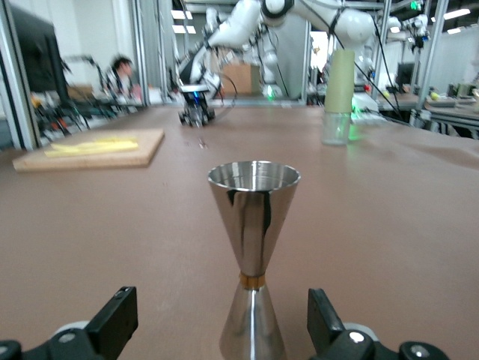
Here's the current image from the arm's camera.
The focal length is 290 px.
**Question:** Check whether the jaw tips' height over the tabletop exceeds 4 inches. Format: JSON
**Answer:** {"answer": false}

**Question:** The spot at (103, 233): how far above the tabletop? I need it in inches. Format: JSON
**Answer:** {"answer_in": 0.0}

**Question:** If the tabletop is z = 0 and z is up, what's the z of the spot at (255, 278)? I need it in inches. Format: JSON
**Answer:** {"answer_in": 2.0}

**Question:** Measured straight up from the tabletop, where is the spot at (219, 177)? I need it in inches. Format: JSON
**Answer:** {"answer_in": 4.3}

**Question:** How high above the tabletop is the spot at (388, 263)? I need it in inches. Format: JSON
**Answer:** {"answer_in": 0.0}

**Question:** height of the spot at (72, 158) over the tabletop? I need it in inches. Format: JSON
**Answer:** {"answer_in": 0.7}

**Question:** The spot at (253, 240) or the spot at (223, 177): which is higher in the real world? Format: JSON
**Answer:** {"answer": "spot at (223, 177)"}

